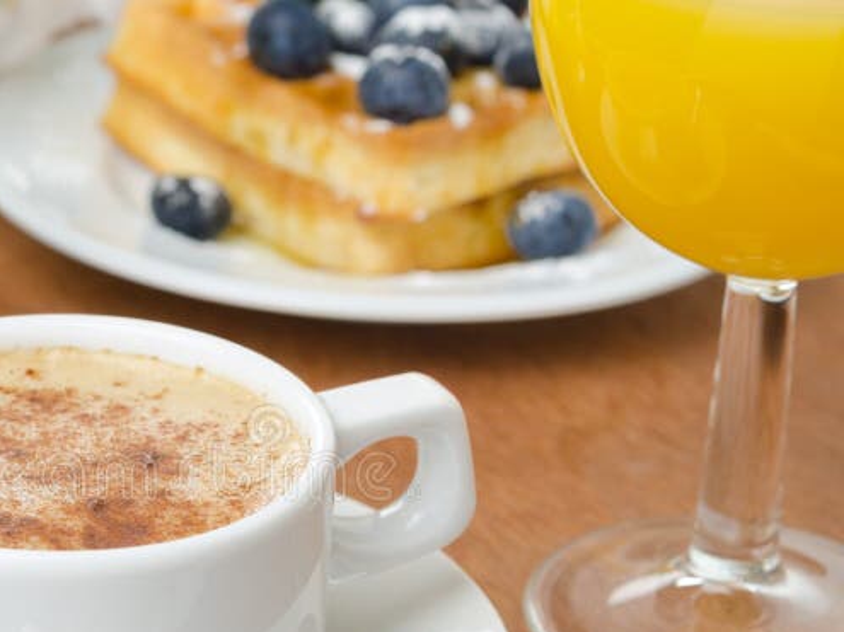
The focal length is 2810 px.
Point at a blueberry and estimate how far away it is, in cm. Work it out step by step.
Pixel: (404, 84)
Endpoints: (360, 80), (449, 87)
Apparent span = √((449 − 360)² + (87 − 80)²) = 89 px
Physical span ≈ 2.1 cm
Distance = focal length × physical span / apparent span = 2810 × 2.1 / 89 = 66.3 cm
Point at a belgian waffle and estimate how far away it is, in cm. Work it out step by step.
Pixel: (314, 203)
Endpoints: (109, 132), (606, 224)
Apparent span = √((606 − 109)² + (224 − 132)²) = 505 px
Physical span ≈ 12.1 cm
Distance = focal length × physical span / apparent span = 2810 × 12.1 / 505 = 67.3 cm
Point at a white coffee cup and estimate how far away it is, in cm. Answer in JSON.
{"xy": [111, 617], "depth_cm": 43.2}
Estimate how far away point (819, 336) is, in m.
0.649
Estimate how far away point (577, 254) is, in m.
0.655
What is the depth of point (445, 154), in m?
0.656
